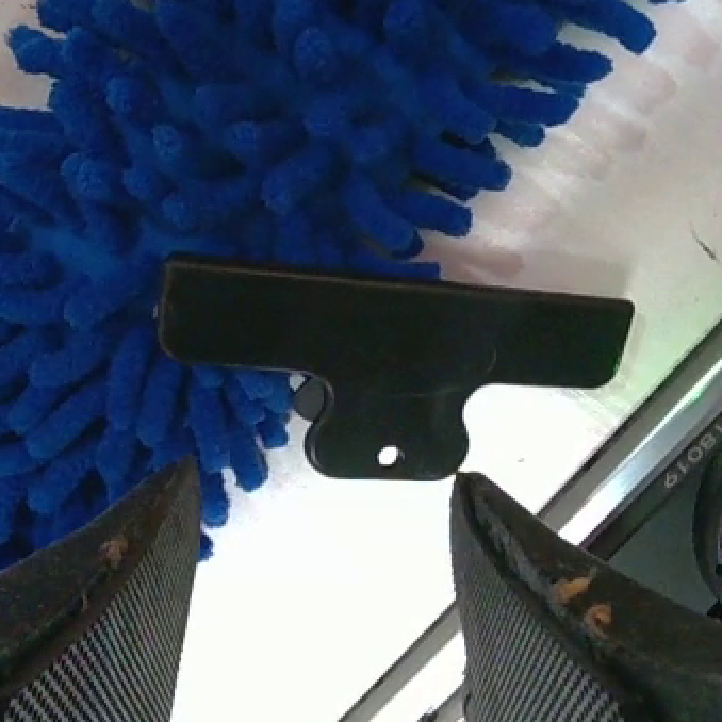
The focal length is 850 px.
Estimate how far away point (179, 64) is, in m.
0.15
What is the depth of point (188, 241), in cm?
16.4
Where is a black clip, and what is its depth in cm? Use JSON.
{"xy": [401, 352], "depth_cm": 17.0}
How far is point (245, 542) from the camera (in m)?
0.21
